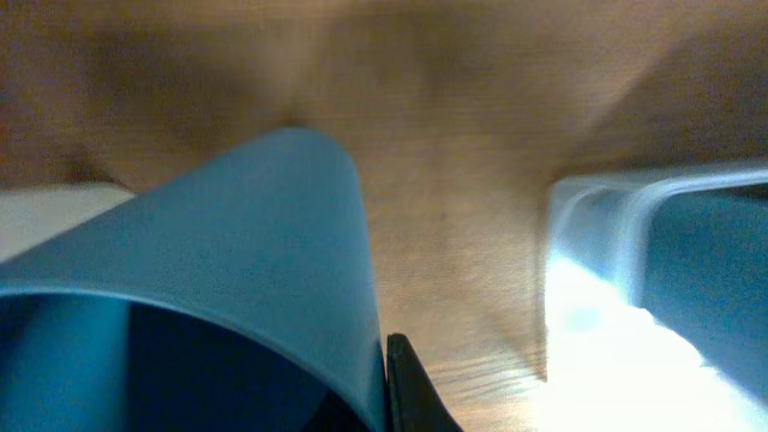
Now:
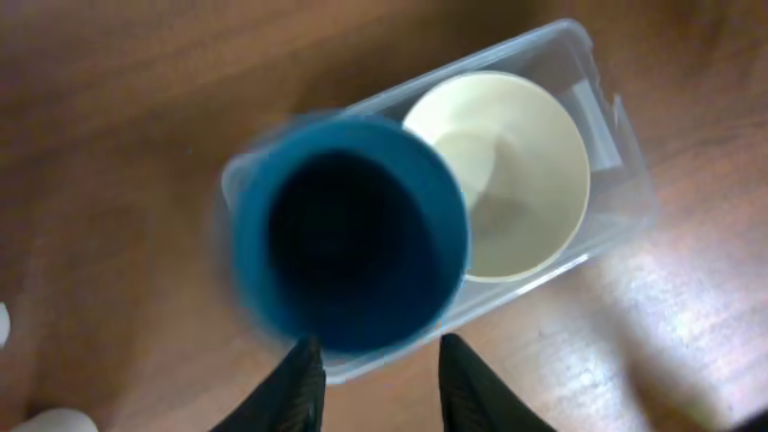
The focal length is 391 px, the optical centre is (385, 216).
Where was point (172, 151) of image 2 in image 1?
[443, 82]
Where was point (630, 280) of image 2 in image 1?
out of view
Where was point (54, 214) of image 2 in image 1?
[251, 118]
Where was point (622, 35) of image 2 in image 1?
out of view
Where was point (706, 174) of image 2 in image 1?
out of view
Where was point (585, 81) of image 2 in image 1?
out of view
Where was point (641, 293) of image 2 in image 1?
out of view
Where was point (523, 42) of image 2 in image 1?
out of view
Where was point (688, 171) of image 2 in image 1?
out of view
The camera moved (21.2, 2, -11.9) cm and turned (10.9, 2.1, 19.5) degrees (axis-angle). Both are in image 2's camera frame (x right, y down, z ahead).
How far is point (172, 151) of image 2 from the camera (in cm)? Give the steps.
Match in image 1: (443, 82)
Lens distortion: small
Without the rotation = (443, 82) rotated by (-10.9, -2.1, -19.5) degrees = (393, 151)
Shift in x = 393 - 172 = 221 px
Pixels from centre = 393 - 385 = 8 px
Depth = (focal length * move right - pixels from centre * move ahead) / shift = (391 * 21.2 - 8 * (-11.9)) / 221 = (8289.2 - (-95.2)) / 221 = 8384.4 / 221 = 37.9 cm
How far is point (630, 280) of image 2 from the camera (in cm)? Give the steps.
Match in image 1: out of view, so can't triangulate
Depth by eye: about 42.9 cm
